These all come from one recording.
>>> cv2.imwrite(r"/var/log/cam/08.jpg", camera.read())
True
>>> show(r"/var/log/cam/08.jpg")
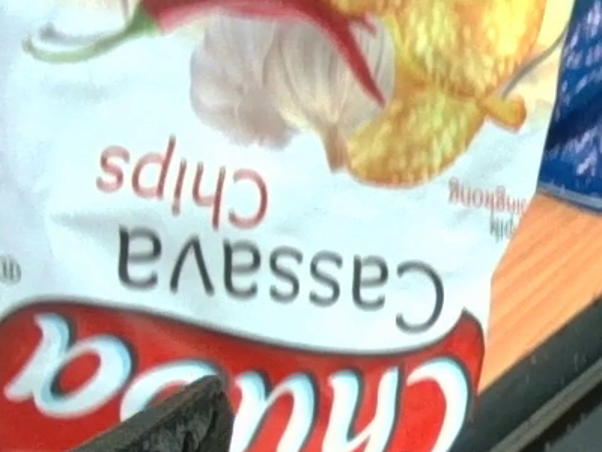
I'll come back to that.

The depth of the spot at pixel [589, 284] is 34.4cm.
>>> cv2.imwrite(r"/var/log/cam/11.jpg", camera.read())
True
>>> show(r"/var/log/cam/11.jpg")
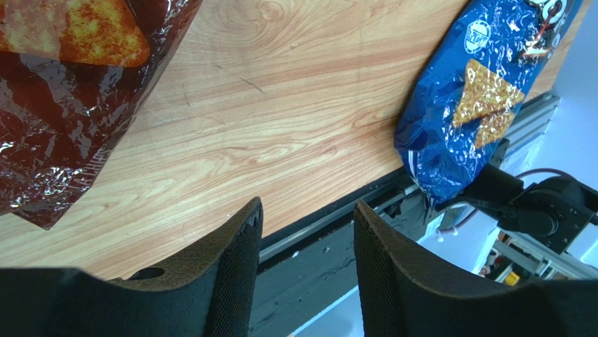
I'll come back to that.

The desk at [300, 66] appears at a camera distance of 21.8cm.
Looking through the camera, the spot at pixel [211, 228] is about 23.9cm away.
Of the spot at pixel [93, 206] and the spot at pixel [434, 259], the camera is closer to the spot at pixel [434, 259].
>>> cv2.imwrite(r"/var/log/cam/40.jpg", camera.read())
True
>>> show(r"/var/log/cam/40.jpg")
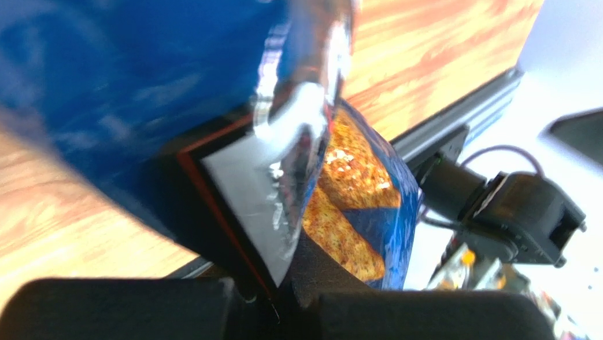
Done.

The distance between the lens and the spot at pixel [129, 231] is 17.6cm.
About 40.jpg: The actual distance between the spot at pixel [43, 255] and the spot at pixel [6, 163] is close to 4.7cm.
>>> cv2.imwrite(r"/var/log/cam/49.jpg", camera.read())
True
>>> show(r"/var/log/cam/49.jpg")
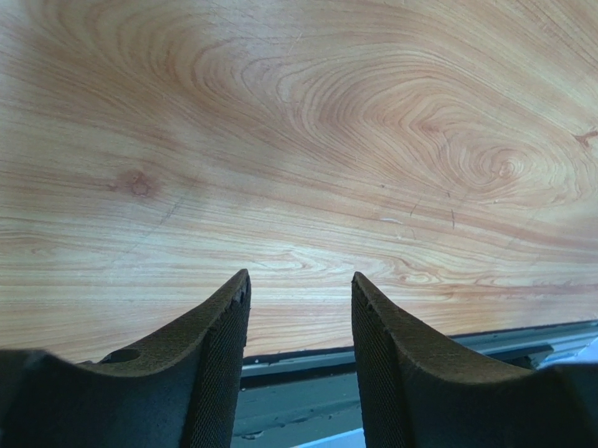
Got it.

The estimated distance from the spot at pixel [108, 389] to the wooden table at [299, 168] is 13.5cm.
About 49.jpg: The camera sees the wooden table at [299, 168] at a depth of 17.0cm.
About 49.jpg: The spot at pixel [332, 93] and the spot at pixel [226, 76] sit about 4.2cm from each other.
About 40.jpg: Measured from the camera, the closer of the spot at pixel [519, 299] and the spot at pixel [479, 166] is the spot at pixel [519, 299].
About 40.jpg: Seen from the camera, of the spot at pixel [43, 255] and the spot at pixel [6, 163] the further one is the spot at pixel [43, 255].
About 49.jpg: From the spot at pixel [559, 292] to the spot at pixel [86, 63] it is 49.1cm.
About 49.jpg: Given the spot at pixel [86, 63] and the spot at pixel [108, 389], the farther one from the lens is the spot at pixel [86, 63].
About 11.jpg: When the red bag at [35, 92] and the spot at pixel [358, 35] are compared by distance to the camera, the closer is the red bag at [35, 92].
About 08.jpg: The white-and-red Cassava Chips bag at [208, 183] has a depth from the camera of 23.7cm.
